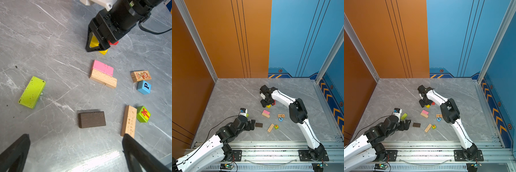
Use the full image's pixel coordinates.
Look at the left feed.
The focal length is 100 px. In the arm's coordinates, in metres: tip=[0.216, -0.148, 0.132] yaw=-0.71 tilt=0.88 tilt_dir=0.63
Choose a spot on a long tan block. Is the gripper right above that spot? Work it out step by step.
Long tan block: pixel (128, 121)
Where the gripper would land: (60, 133)
Error right in the image ~ 0.165 m
Error up in the image ~ 0.020 m
Image right, in the arm's axes = (cos(yaw), sin(yaw)) = (cos(-0.71), sin(-0.71)) = (0.758, -0.652)
Image up, in the arm's axes = (-sin(yaw), cos(yaw)) = (0.652, 0.758)
Move = error right * image right + error up * image up = 0.165 * (0.758, -0.652) + 0.020 * (0.652, 0.758) = (0.138, -0.092) m
New position = tip + move = (0.216, -0.148) + (0.138, -0.092) = (0.354, -0.240) m
Distance to move = sqrt(0.138**2 + (-0.092)**2) = 0.166 m
Lined up (within 0.02 m)? 0.166 >= 0.02, so no
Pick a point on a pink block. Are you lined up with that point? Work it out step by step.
Pink block: pixel (102, 67)
Where the gripper would land: (60, 133)
Error right in the image ~ 0.110 m
Error up in the image ~ 0.153 m
Image right, in the arm's axes = (cos(yaw), sin(yaw)) = (cos(-0.71), sin(-0.71)) = (0.758, -0.652)
Image up, in the arm's axes = (-sin(yaw), cos(yaw)) = (0.652, 0.758)
Move = error right * image right + error up * image up = 0.110 * (0.758, -0.652) + 0.153 * (0.652, 0.758) = (0.183, 0.044) m
New position = tip + move = (0.216, -0.148) + (0.183, 0.044) = (0.399, -0.104) m
Distance to move = sqrt(0.183**2 + 0.044**2) = 0.188 m
Lined up (within 0.02 m)? 0.188 >= 0.02, so no
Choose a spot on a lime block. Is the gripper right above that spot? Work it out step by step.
Lime block: pixel (31, 92)
Where the gripper would land: (60, 133)
Error right in the image ~ -0.064 m
Error up in the image ~ 0.074 m
Image right, in the arm's axes = (cos(yaw), sin(yaw)) = (cos(-0.71), sin(-0.71)) = (0.758, -0.652)
Image up, in the arm's axes = (-sin(yaw), cos(yaw)) = (0.652, 0.758)
Move = error right * image right + error up * image up = -0.064 * (0.758, -0.652) + 0.074 * (0.652, 0.758) = (0.000, 0.098) m
New position = tip + move = (0.216, -0.148) + (0.000, 0.098) = (0.216, -0.050) m
Distance to move = sqrt(0.000**2 + 0.098**2) = 0.098 m
Lined up (within 0.02 m)? 0.098 >= 0.02, so no
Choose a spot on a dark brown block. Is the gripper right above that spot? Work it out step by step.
Dark brown block: pixel (92, 119)
Where the gripper would land: (60, 133)
Error right in the image ~ 0.068 m
Error up in the image ~ 0.024 m
Image right, in the arm's axes = (cos(yaw), sin(yaw)) = (cos(-0.71), sin(-0.71)) = (0.758, -0.652)
Image up, in the arm's axes = (-sin(yaw), cos(yaw)) = (0.652, 0.758)
Move = error right * image right + error up * image up = 0.068 * (0.758, -0.652) + 0.024 * (0.652, 0.758) = (0.067, -0.026) m
New position = tip + move = (0.216, -0.148) + (0.067, -0.026) = (0.283, -0.174) m
Distance to move = sqrt(0.067**2 + (-0.026)**2) = 0.072 m
Lined up (within 0.02 m)? 0.072 >= 0.02, so no
